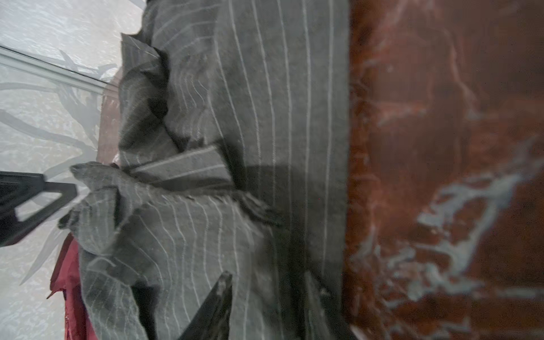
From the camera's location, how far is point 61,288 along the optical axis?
0.41 m

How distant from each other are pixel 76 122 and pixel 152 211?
2.107ft

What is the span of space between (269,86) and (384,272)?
0.10m

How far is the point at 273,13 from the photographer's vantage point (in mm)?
92

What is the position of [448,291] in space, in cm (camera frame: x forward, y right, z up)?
(6.9, 6.6, -4.0)

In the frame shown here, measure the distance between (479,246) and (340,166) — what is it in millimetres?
53

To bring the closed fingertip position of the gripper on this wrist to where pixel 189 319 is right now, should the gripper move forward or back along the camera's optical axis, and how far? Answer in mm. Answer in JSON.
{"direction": "forward", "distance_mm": 45}

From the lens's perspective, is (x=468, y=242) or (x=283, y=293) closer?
(x=468, y=242)

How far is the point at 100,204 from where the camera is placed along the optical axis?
0.532ft

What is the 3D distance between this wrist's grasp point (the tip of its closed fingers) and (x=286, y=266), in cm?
1.4

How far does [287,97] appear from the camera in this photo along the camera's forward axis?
0.323 feet

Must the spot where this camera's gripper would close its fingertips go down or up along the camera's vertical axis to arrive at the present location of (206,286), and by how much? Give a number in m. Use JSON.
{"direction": "down", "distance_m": 0.022}

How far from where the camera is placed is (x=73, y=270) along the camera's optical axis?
0.35 m

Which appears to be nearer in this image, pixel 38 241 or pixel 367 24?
pixel 367 24

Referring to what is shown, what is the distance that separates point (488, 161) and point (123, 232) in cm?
21.1

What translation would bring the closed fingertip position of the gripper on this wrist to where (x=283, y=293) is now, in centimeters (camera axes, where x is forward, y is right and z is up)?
(0.3, 1.1, -0.8)

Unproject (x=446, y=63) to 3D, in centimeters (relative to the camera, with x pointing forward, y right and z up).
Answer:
(7.4, 7.0, 3.9)

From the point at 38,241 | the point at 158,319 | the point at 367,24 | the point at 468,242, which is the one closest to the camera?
the point at 468,242

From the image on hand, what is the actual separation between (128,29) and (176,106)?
12.97 inches

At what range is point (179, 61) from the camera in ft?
0.60

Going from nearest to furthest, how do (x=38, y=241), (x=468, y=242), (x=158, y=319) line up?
(x=468, y=242) → (x=158, y=319) → (x=38, y=241)

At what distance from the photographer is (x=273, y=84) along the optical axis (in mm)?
100

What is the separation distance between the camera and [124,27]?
36.5 cm

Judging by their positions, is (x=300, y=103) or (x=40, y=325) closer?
(x=300, y=103)

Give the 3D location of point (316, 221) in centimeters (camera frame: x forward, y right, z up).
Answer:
(9.9, 2.6, -2.4)

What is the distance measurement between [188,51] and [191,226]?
145mm

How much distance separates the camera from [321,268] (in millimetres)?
96
